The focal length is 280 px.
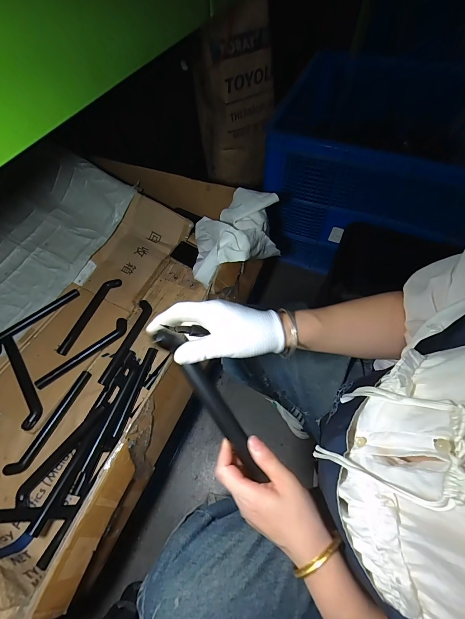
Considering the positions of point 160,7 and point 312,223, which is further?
point 312,223

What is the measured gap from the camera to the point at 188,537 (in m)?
0.41

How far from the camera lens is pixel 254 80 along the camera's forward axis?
2.956 feet

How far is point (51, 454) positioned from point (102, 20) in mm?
1094

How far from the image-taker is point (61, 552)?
0.42 m

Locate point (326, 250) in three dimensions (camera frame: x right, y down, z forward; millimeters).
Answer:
(330, -208, 994)

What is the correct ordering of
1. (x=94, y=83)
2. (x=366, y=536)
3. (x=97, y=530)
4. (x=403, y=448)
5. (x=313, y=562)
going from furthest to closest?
(x=94, y=83), (x=97, y=530), (x=313, y=562), (x=403, y=448), (x=366, y=536)

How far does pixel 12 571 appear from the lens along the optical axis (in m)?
0.46

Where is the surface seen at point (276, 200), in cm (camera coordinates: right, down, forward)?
(10.9, -27.3, 70.6)

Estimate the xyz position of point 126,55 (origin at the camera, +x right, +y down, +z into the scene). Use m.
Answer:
(-0.305, -0.733, 0.817)

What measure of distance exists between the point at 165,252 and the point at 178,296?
0.504 feet

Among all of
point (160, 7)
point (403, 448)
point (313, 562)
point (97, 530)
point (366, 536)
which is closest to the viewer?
point (366, 536)

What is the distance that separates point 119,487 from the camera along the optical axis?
49.7 centimetres

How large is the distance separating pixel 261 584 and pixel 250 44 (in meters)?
1.23

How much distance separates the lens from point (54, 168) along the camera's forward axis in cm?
82.2

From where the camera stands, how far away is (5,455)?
60.2cm

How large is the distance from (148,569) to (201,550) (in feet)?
1.48

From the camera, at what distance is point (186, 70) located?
783 millimetres

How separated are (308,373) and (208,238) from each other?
1.633ft

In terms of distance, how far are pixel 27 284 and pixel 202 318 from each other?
687 millimetres

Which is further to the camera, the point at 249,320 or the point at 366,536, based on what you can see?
the point at 249,320

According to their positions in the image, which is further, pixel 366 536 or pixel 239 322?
pixel 239 322

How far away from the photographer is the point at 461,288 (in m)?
0.26
